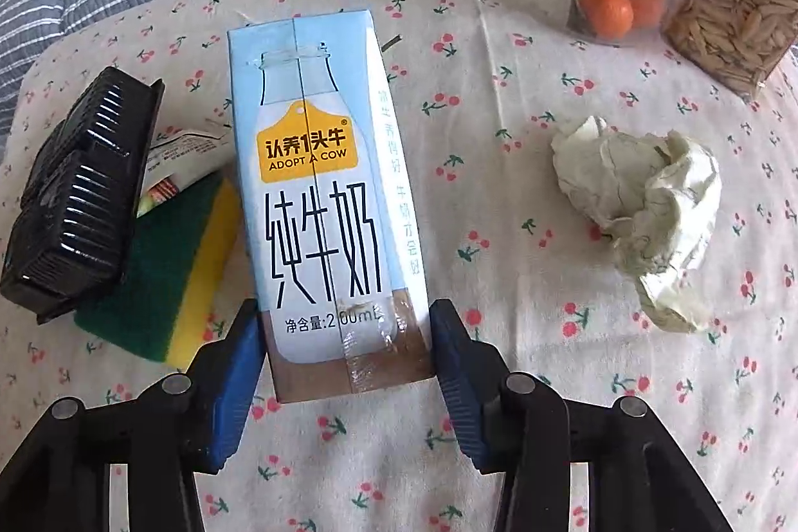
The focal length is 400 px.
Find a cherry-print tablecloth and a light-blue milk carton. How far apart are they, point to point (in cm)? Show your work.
Cherry-print tablecloth: at (411, 476), depth ≈ 12.7 cm
Light-blue milk carton: at (321, 193), depth ≈ 10.8 cm
Offset in the image plane ≈ 11.2 cm
Depth offset = 12.7 - 10.8 = 1.9 cm
Straight-line distance = √(offset in the image plane² + depth offset²) = √(11.2² + 1.9²) = 11.4 cm
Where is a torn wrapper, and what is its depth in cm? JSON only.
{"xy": [182, 155], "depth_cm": 16.1}
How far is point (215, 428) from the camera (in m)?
0.065
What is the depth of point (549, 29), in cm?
19.6
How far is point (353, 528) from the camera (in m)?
0.121
